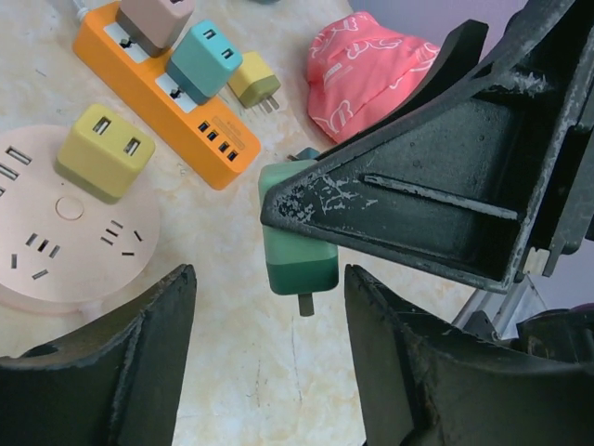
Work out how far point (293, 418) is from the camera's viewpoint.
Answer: 29.9 cm or so.
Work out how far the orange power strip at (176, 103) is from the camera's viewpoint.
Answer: 29.4 cm or so.
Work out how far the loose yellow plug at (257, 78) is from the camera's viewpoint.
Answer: 37.7 cm or so.
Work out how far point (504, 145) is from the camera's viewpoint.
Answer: 13.1 cm or so.
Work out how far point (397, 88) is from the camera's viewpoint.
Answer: 41.3 cm or so.
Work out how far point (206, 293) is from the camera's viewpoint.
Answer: 28.8 cm or so.
